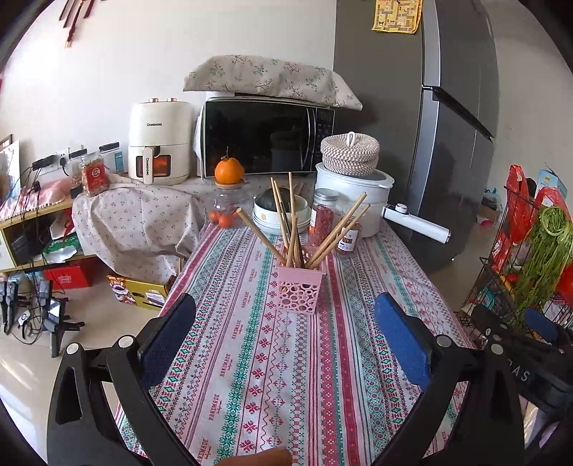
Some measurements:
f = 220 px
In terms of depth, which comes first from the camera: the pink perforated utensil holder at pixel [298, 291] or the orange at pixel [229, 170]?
Checking the pink perforated utensil holder at pixel [298, 291] against the orange at pixel [229, 170], the one with less depth is the pink perforated utensil holder.

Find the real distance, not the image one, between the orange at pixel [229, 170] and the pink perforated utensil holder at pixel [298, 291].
In the real scene, the orange at pixel [229, 170] and the pink perforated utensil holder at pixel [298, 291] are separated by 0.374 m, point to point.

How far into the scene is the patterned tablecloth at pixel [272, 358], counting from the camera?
From the lens, the patterned tablecloth at pixel [272, 358] is about 0.293 m away.

